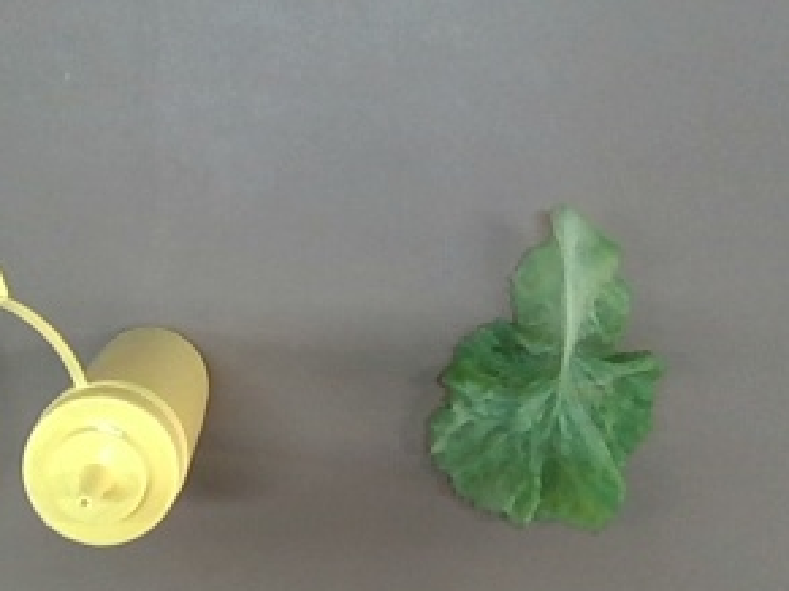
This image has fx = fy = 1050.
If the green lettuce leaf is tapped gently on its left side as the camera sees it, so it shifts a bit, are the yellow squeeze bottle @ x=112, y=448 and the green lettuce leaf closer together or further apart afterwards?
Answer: further apart
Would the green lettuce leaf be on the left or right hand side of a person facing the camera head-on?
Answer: left
